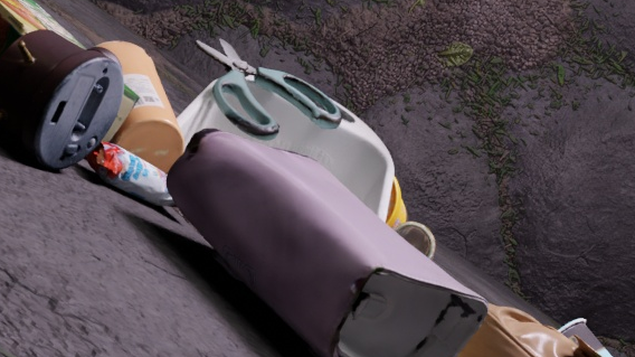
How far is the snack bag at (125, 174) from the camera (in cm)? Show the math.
Edge pixels: (87, 156), (174, 205)
Actual size: about 7.3 cm
Size in pixels = sqrt((174 - 87)^2 + (205 - 156)^2) = 100 px
Focal length: about 1030 px
Depth = focal length * actual size / size in pixels = 1030 * 7.3 / 100 = 75.2 cm
